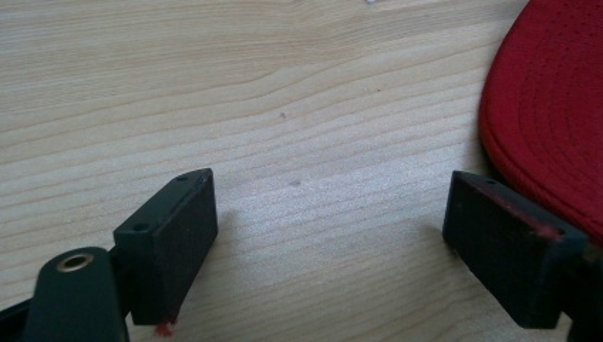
Taking the surface at x=151, y=307 as the reference, the surface at x=492, y=187 is farther away by 3 centimeters.
When the surface at x=457, y=184 and the surface at x=209, y=163 are compared by distance to the camera, the closer is the surface at x=457, y=184.
The camera depth at the surface at x=199, y=254 is 10 centimeters.
The z-distance from the camera to the surface at x=124, y=270 is 7 centimeters.
Straight-line distance, the surface at x=457, y=184 to the surface at x=199, y=254: 10 centimeters.
Relative to the camera, the surface at x=91, y=258 sits at a depth of 7 centimeters.
Measured in 3D, the distance from the surface at x=91, y=258 to the surface at x=151, y=307 is 2 centimeters.
